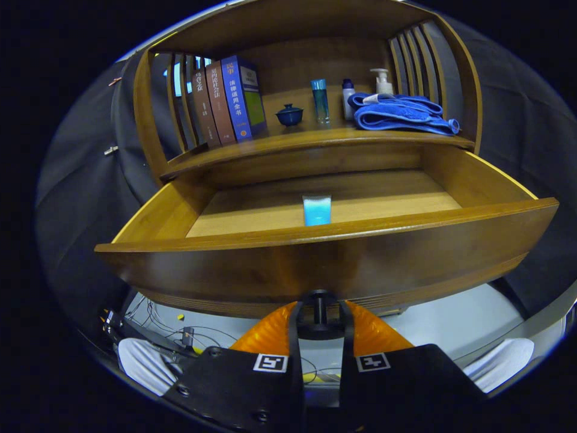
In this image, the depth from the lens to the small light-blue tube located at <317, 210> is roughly 11 in.
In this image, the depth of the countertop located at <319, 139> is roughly 10 in.
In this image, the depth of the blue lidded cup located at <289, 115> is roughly 17 in.
